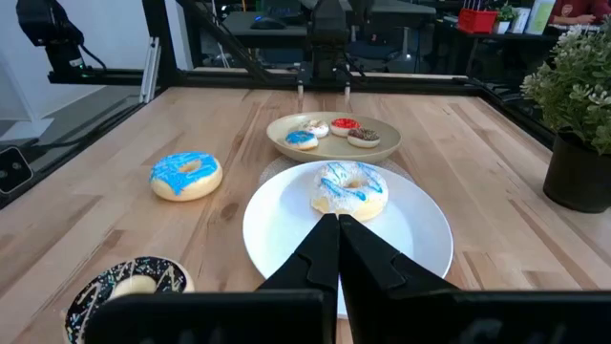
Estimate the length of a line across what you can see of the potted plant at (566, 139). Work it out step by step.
Real span ≈ 19.3 cm
Edge pixels: (566, 32), (566, 205)
Span in the image = 205 - 32 = 173 px
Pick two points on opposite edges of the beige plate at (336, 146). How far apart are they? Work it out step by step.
Real span ≈ 19.0 cm
Edge pixels: (268, 136), (400, 138)
Span in the image = √((400 - 268)² + (138 - 136)²) = 132 px
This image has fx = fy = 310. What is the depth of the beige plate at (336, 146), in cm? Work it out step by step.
Distance from the camera = focal length · real span / span in the image = 310 · 19.0 / 132 = 44.6 cm
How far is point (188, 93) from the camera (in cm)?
69.7
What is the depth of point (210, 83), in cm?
74.1
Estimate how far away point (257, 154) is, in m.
0.462
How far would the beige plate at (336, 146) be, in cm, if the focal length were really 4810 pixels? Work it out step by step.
Distance from the camera = focal length · real span / span in the image = 4810 · 19.0 / 132 = 692.3 cm
